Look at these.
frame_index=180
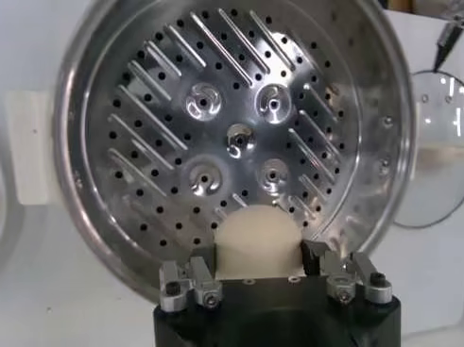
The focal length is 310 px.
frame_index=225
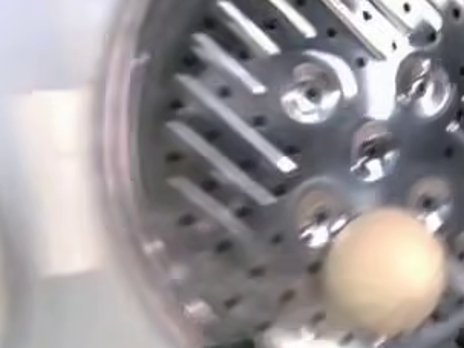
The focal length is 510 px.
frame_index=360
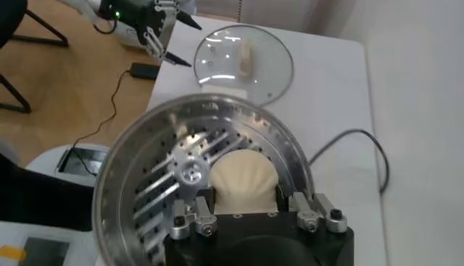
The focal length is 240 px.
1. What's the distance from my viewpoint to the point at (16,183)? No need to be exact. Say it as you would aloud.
six hundred eighty-five millimetres
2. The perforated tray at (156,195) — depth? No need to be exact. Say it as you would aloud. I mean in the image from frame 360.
three hundred eighty-four millimetres
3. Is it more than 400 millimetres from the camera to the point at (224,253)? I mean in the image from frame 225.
nope
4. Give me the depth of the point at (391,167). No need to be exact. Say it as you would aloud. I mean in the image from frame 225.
three hundred nine millimetres
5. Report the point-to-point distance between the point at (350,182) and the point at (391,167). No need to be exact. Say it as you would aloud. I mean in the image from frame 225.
twenty-nine millimetres
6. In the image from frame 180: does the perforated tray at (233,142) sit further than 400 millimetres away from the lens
nope
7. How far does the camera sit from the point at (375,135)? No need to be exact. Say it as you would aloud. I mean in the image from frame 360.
six hundred eighteen millimetres
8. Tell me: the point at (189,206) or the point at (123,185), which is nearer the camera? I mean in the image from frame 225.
the point at (123,185)
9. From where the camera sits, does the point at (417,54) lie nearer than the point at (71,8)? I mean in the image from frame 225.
yep
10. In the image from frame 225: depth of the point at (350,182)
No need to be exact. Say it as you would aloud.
three hundred eight millimetres
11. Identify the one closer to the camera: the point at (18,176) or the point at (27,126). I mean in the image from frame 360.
the point at (18,176)
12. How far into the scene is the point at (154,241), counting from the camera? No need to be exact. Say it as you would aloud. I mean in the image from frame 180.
three hundred ten millimetres
